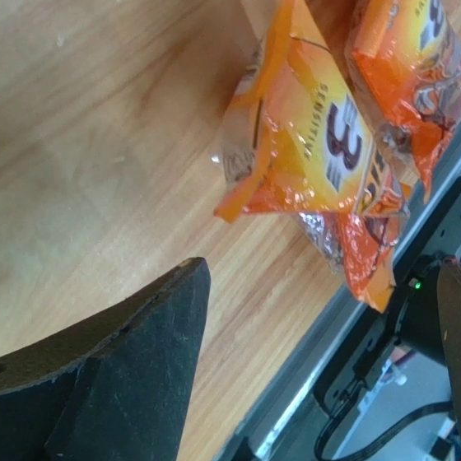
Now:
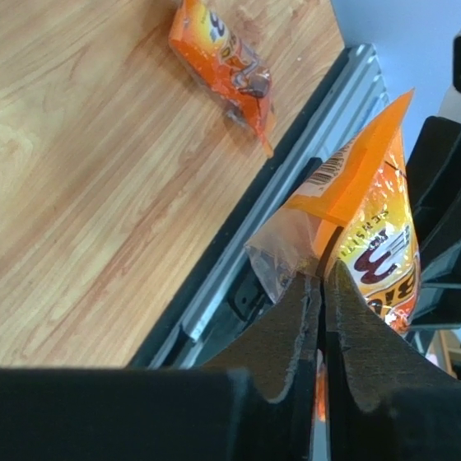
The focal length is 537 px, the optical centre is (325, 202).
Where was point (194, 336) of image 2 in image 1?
[260, 452]
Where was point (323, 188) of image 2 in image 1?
moved
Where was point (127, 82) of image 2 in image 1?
hidden
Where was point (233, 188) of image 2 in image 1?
hidden
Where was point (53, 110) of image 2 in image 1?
[97, 185]
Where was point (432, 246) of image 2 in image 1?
out of view
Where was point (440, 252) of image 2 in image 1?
out of view
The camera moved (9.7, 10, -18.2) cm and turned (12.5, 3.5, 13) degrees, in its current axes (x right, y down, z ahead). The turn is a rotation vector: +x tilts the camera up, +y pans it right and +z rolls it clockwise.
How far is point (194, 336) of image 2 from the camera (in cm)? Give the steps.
Same point in image 1: (260, 452)
Lens distortion: small
Corrected for the turn = (260, 452) rotated by (-12.5, -3.5, -13) degrees = (296, 629)
Shift in y = 629 − 336 = 293 px
Pixels from centre = 629 − 202 = 427 px
Depth = (focal length × move down − pixels from centre × move ahead) ÷ shift = (537 × 10 − 427 × (-18.2)) ÷ 293 = (5370 − (-7771.4)) ÷ 293 = 13141.4 ÷ 293 = 44.9 cm
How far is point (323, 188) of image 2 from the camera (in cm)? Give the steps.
Same point in image 1: it moved, so can't triangulate
Depth ≈ 13.6 cm
